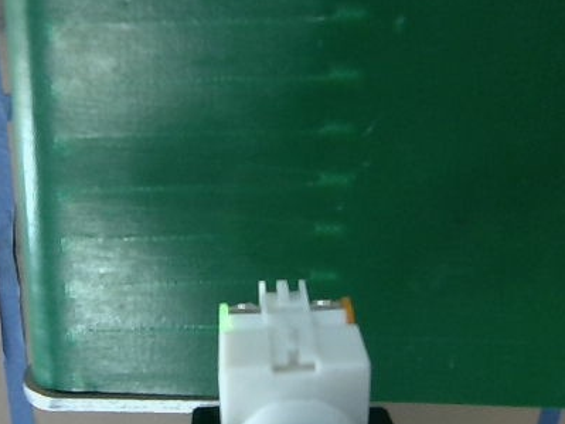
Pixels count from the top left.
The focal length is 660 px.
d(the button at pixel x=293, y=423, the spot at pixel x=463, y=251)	9.1 centimeters.
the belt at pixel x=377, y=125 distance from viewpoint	17.9 centimeters.
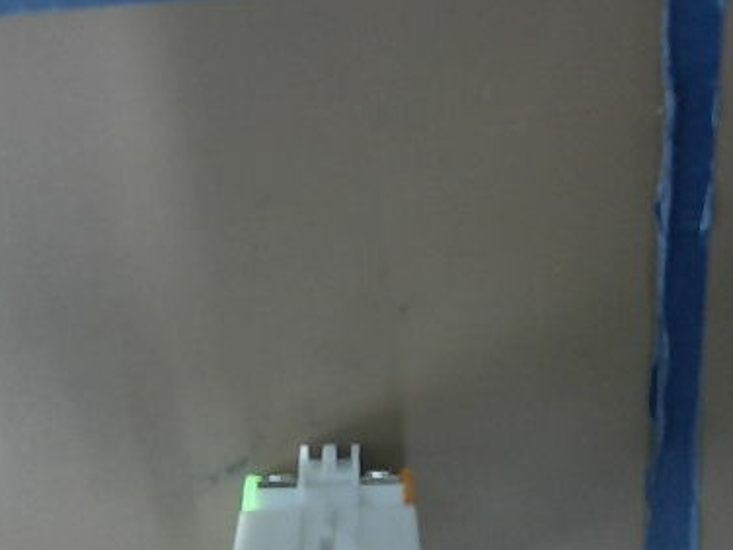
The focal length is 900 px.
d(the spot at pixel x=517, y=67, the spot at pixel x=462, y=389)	5.8 centimeters.
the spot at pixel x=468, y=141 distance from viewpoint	15.0 centimeters.
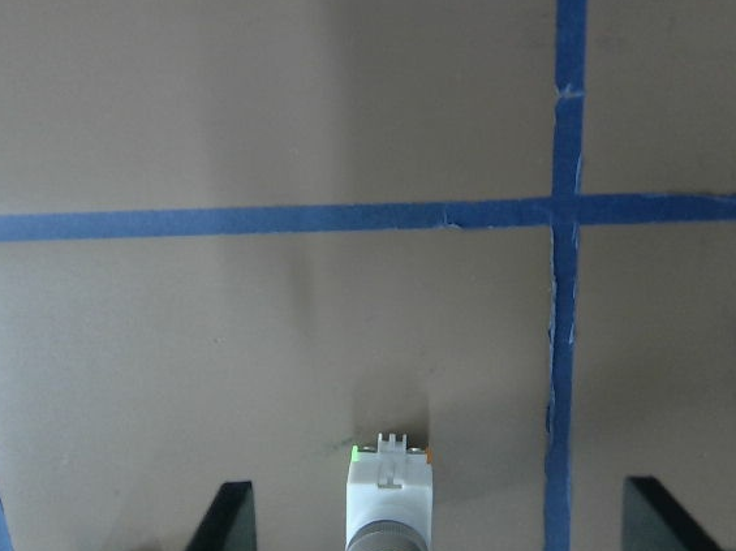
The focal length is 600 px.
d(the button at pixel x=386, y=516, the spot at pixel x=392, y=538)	1.1 centimeters.
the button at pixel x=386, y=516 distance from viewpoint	19.8 centimeters.
